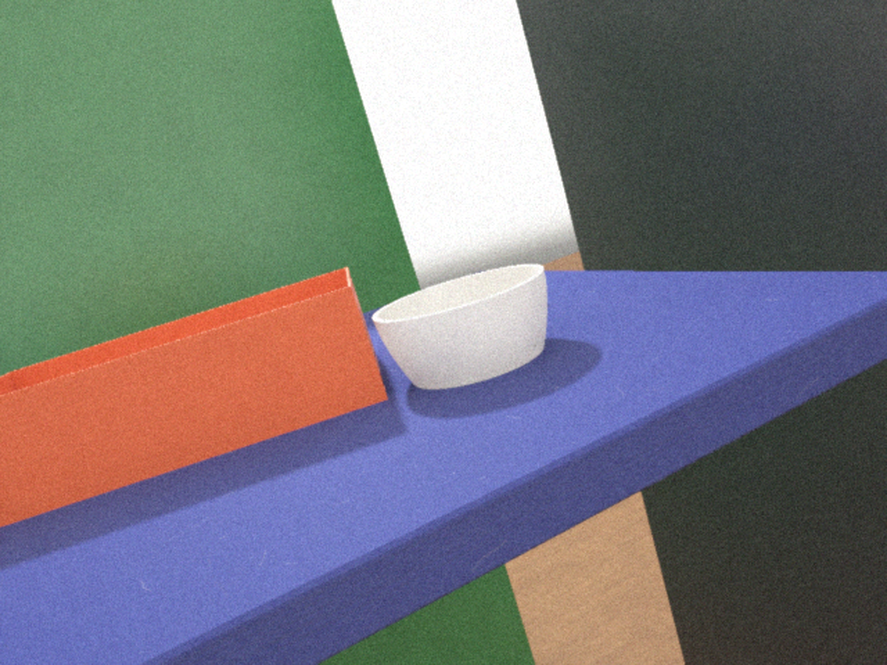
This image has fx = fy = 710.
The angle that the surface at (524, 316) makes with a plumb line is 13 deg.
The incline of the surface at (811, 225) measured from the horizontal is 90 deg.
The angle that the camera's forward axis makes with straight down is 78 deg.
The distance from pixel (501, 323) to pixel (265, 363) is 141 mm.
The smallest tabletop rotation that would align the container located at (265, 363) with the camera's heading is 85 deg.
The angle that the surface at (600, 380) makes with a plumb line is 90 deg.
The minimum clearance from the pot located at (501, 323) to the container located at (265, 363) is 6 mm.
